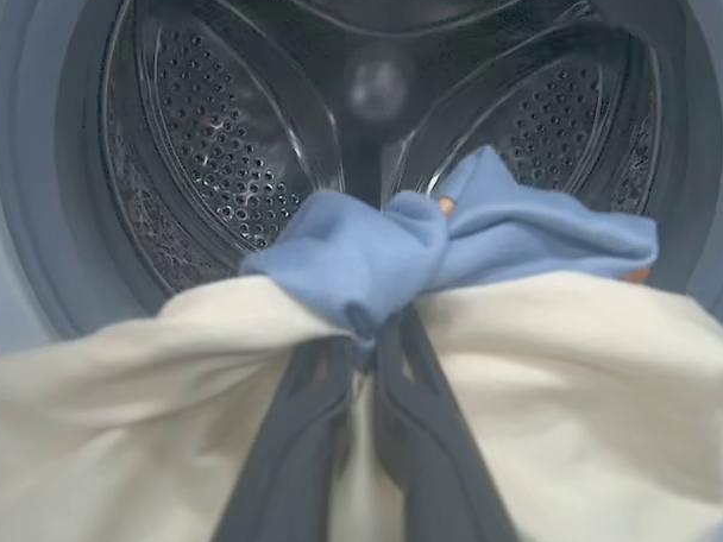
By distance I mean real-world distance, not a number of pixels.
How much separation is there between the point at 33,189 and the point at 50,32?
67 millimetres

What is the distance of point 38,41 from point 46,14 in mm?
11

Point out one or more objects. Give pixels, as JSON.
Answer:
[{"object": "bunched clothes", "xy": [476, 234]}]

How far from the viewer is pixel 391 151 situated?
0.570 metres

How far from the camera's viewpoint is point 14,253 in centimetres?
26.4

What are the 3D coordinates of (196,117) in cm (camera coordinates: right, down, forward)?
(-15.7, -14.5, 55.8)

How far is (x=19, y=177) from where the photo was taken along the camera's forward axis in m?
0.244

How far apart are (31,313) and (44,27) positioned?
13.3cm

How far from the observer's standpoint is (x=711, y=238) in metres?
0.249

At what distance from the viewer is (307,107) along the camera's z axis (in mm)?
581

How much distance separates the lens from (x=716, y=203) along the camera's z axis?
0.242m

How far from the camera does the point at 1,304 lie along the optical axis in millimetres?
278

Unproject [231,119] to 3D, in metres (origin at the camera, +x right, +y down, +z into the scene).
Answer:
(-0.126, -0.146, 0.567)

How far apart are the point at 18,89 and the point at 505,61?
41.4 centimetres

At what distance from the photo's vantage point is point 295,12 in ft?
1.716
